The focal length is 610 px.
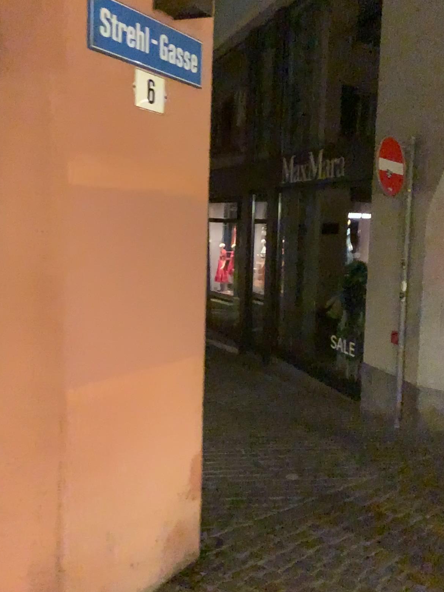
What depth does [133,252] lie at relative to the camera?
2554mm

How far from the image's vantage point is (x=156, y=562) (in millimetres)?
2899

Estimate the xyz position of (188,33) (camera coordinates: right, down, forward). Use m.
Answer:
(-0.15, -1.17, 2.64)

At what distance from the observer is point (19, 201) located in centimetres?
224

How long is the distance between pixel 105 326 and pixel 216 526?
66.1 inches

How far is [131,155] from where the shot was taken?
2457 mm

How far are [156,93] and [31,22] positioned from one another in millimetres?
602

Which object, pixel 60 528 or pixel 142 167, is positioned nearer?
pixel 60 528

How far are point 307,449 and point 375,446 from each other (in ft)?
1.92

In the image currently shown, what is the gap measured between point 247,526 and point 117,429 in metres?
1.40

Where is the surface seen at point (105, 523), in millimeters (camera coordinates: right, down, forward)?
(-478, 930, 2541)

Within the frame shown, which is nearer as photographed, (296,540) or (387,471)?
(296,540)

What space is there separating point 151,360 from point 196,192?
0.84m

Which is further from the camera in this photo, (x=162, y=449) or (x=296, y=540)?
(x=296, y=540)

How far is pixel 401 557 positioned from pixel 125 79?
9.20 feet

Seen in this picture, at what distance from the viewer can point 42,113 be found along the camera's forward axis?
214 centimetres

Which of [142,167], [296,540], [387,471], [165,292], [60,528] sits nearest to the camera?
[60,528]

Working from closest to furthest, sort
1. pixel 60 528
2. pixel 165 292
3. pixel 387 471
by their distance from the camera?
1. pixel 60 528
2. pixel 165 292
3. pixel 387 471

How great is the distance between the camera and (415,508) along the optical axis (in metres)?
3.92

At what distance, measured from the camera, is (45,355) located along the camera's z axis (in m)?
2.24

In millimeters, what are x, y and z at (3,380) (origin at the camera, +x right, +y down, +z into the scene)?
(-847, 327, 2371)

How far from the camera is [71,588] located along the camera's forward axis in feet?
8.03

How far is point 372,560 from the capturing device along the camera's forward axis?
3.27 metres
